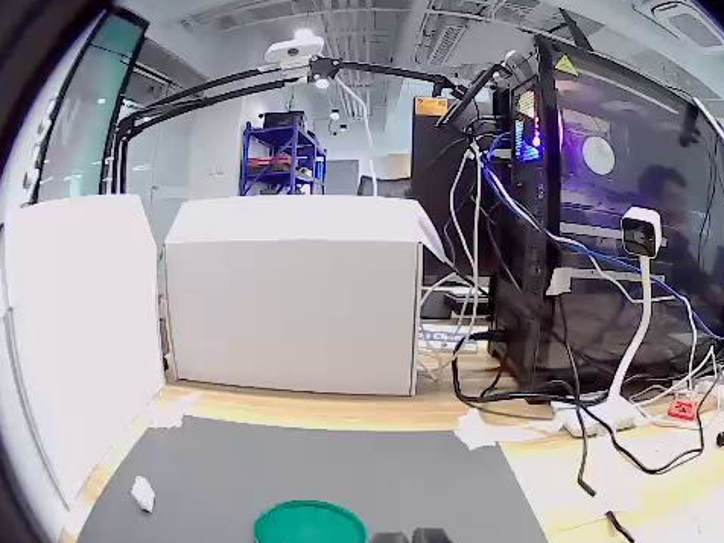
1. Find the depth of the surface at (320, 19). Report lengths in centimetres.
342.6
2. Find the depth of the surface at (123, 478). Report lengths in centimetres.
28.6
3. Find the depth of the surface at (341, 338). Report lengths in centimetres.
51.3
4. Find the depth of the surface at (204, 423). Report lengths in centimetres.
43.0
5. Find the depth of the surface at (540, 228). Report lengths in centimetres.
46.3
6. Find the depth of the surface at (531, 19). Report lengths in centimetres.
271.5
